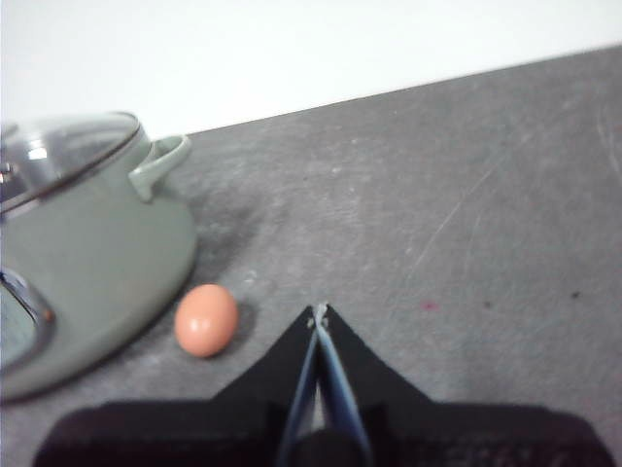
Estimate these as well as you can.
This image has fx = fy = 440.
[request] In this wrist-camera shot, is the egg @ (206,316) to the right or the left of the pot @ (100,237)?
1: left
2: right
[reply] 2
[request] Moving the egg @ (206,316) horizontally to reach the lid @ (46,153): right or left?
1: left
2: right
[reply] 1
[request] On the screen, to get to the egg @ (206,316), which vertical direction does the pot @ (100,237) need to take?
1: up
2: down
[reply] 2
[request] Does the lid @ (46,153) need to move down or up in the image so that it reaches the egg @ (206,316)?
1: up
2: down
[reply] 2
